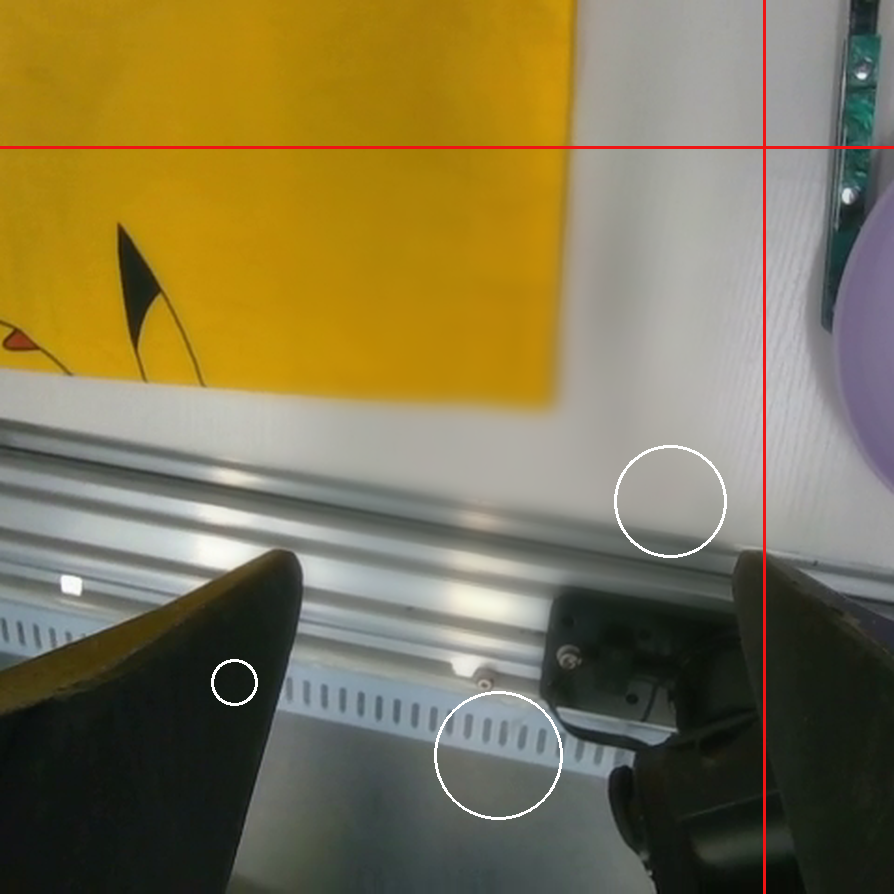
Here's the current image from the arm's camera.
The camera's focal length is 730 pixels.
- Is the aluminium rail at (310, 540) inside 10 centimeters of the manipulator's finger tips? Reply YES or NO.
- NO.
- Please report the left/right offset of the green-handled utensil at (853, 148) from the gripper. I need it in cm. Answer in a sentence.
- To be in line with the green-handled utensil at (853, 148), the fingertips should slide 13.2 centimeters right.
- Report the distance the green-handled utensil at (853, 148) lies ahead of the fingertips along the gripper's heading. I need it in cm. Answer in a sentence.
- To be level with the green-handled utensil at (853, 148), the gripper must still advance 19.7 centimeters.
